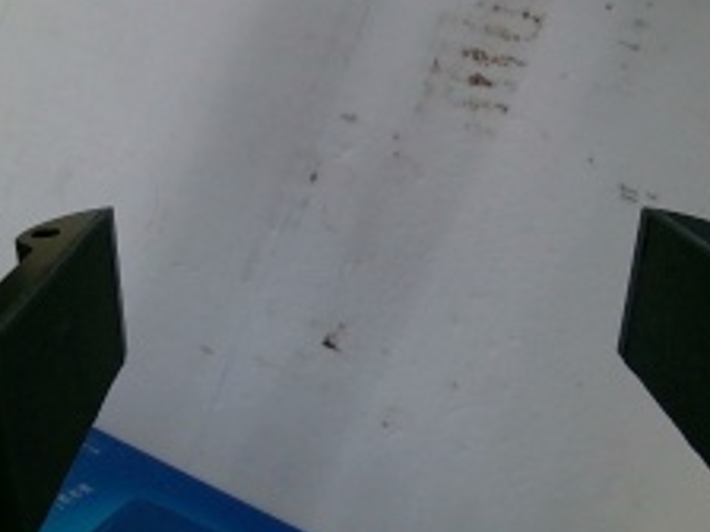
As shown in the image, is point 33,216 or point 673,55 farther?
point 33,216

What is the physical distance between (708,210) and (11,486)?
0.295 meters

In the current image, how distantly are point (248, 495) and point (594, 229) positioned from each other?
192 millimetres

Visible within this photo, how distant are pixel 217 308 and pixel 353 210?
0.254 feet

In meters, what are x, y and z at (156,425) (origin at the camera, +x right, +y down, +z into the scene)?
(-0.092, 0.074, 0.318)

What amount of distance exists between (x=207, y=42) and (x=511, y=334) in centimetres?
19.5

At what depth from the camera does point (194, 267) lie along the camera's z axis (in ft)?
1.046

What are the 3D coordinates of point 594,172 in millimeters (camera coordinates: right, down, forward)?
(103, -41, 302)

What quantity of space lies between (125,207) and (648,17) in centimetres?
25.2

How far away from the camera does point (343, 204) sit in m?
0.312

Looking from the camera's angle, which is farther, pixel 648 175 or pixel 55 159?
pixel 55 159

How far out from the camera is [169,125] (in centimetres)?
32.3

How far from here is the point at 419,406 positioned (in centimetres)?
30.6

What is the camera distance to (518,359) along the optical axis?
0.302 meters

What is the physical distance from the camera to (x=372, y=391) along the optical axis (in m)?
0.308

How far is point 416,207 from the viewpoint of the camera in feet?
1.014

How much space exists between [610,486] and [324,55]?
0.739 feet

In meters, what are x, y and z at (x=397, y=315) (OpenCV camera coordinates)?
(0.018, 0.021, 0.308)

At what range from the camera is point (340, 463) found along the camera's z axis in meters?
0.308

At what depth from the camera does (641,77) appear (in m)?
0.301
